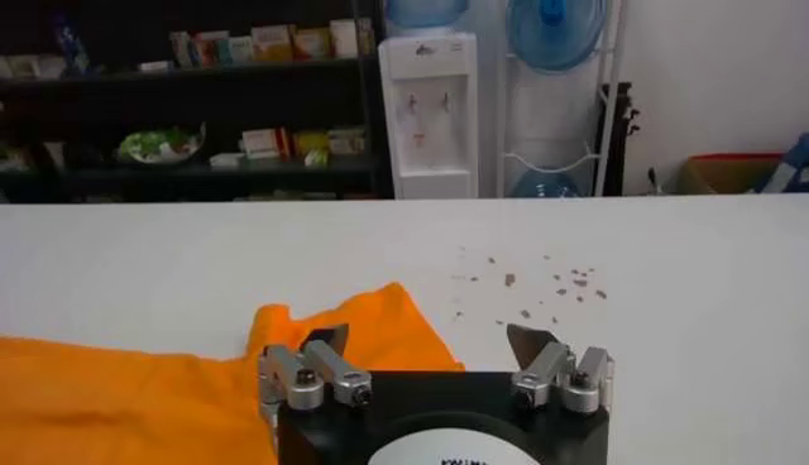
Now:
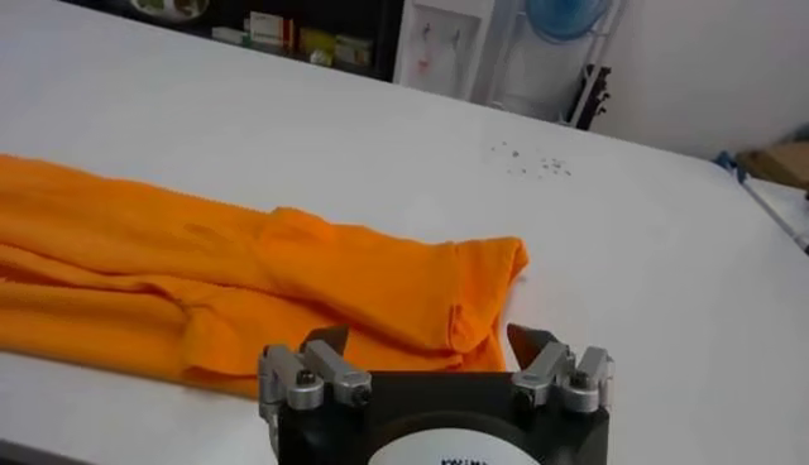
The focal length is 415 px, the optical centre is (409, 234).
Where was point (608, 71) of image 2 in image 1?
[628, 85]
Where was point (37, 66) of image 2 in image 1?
out of view
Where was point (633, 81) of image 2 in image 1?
[661, 87]
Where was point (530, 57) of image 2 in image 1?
[535, 96]
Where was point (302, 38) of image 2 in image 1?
[296, 142]
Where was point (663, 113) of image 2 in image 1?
[708, 111]
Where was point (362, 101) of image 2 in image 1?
[287, 246]
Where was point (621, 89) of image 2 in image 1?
[651, 97]
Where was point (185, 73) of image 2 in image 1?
[57, 271]
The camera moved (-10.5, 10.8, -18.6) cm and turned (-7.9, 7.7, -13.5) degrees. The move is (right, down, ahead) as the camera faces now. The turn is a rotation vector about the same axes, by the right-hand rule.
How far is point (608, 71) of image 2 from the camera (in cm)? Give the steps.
In image 1: (628, 85)
Lens distortion: small
Without the rotation = (628, 85) rotated by (7.9, -7.7, 13.5) degrees = (604, 79)
Shift in y = 79 - 71 = 8 px, too small to triangulate
Depth by eye ≈ 168.8 cm
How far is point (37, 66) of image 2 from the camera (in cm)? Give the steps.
In image 1: out of view, so can't triangulate
Depth by eye ≈ 49.0 cm
